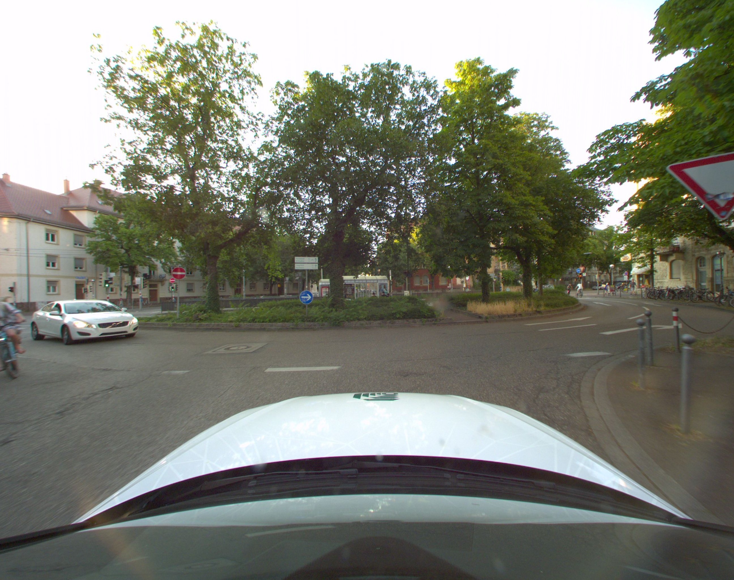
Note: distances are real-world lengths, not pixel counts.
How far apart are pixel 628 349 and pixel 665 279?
3449 centimetres

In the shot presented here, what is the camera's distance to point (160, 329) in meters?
12.6

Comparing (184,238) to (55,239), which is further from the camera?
(55,239)

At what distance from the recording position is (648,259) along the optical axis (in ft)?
94.3

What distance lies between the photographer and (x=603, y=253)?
6560 centimetres

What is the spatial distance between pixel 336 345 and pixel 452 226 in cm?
995

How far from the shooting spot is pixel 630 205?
573 cm

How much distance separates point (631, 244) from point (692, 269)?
525cm

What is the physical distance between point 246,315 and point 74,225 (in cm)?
4173

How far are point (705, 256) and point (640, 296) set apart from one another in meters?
6.04

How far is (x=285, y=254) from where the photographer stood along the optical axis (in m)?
47.6

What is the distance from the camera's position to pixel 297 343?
319 inches

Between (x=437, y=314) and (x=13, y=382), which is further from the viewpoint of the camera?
(x=437, y=314)

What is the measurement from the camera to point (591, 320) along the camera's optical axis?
11.7 m

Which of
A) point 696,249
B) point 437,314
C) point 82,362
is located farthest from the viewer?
point 696,249

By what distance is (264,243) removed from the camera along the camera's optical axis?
15.3 metres

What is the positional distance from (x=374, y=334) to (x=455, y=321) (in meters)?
4.45

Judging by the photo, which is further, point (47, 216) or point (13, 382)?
point (47, 216)

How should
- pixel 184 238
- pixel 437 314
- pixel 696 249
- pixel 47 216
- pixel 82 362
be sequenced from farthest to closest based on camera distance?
pixel 47 216, pixel 696 249, pixel 184 238, pixel 437 314, pixel 82 362

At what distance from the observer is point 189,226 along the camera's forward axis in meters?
12.8

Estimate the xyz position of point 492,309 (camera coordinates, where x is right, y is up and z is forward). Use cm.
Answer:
(578, -101, 1323)

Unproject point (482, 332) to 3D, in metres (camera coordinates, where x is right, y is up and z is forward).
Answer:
(3.70, -1.44, 9.19)

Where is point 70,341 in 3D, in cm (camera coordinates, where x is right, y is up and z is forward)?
(-1008, -177, 917)
